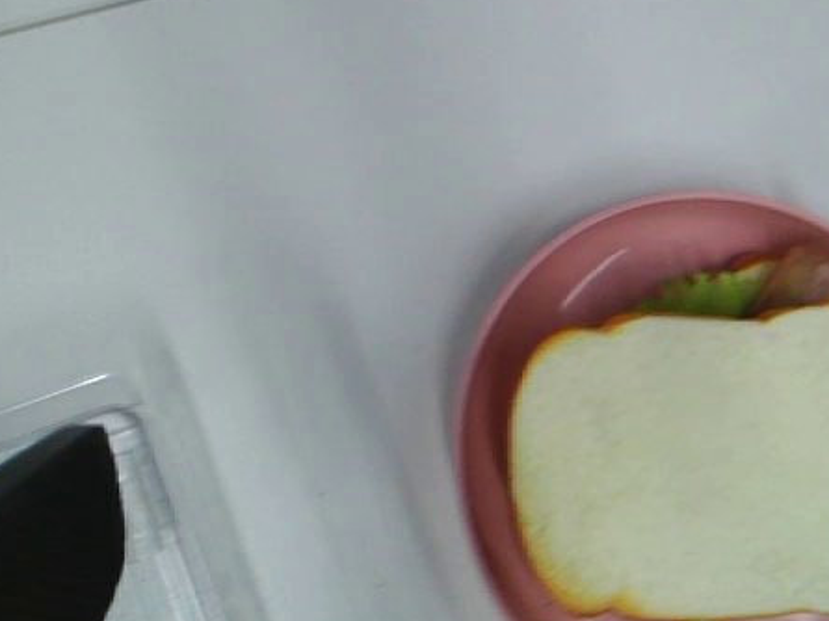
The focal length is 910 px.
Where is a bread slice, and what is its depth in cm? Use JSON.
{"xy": [688, 450], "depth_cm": 32.4}
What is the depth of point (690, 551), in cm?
31.6
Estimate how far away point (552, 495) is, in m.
0.308
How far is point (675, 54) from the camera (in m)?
0.398
